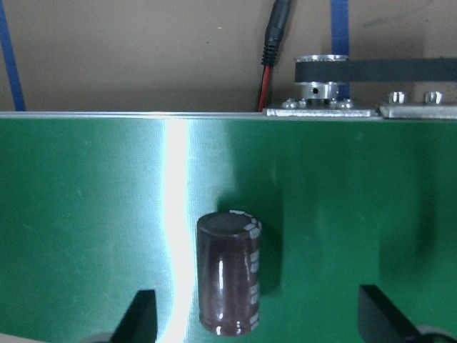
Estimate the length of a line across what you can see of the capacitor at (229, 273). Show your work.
Real size ~ 2.7 cm
Opposite edges: (198, 273), (257, 273)
Size in pixels = 257 - 198 = 59 px
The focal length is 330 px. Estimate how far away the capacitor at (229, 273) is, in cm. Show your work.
Distance = focal length * real size / size in pixels = 330 * 2.7 / 59 = 15.1 cm
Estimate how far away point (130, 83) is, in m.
0.235
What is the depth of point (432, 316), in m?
0.154
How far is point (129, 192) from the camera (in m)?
0.177
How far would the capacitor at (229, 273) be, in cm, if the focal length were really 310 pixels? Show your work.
Distance = focal length * real size / size in pixels = 310 * 2.7 / 59 = 14.2 cm
